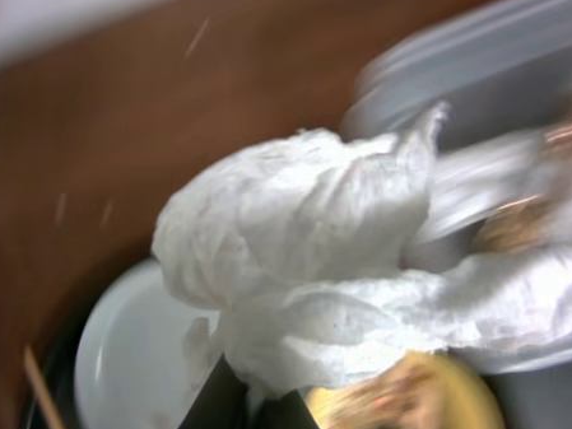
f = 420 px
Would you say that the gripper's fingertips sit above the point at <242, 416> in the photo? yes
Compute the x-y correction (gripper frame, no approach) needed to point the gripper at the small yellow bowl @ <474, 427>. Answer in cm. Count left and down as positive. [-15.3, 17.4]
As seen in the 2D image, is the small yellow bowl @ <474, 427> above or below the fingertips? below
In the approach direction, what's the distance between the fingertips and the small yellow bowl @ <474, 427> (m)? 0.124
